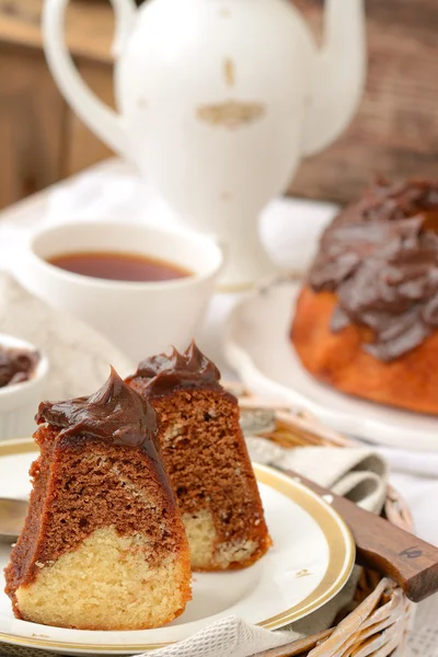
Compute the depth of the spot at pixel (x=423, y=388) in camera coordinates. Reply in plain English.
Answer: Looks like 0.807 metres.
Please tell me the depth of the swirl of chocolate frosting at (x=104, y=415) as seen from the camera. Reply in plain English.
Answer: 0.553 metres or so.
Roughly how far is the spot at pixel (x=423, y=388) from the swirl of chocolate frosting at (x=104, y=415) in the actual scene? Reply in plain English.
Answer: 0.295 metres or so.
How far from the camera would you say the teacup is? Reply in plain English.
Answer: 0.799 metres from the camera.
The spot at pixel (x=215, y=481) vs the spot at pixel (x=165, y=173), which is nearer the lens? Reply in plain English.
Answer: The spot at pixel (x=215, y=481) sits closer.
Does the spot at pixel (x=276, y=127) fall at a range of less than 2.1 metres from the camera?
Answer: yes
